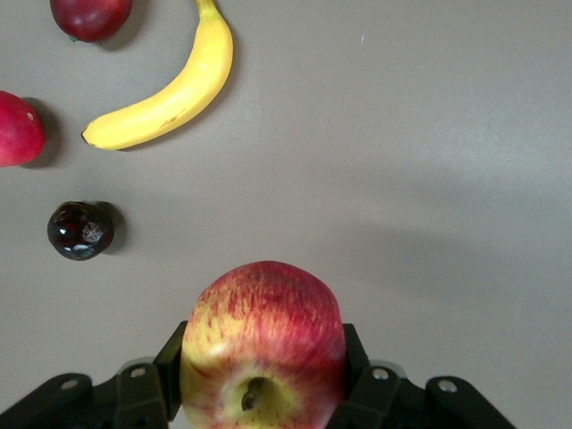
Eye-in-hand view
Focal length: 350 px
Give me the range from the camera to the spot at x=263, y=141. 36.7 cm.
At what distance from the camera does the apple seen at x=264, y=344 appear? 11.6 cm.
